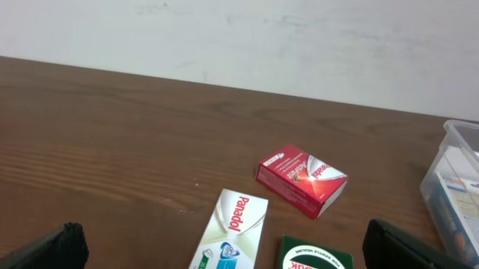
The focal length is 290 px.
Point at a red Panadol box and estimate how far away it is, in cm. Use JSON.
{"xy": [301, 178], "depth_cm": 34.0}
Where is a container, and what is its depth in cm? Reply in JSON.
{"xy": [464, 181], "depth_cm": 30.2}
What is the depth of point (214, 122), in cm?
48.6
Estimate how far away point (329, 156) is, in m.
0.441
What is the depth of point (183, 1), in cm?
53.0
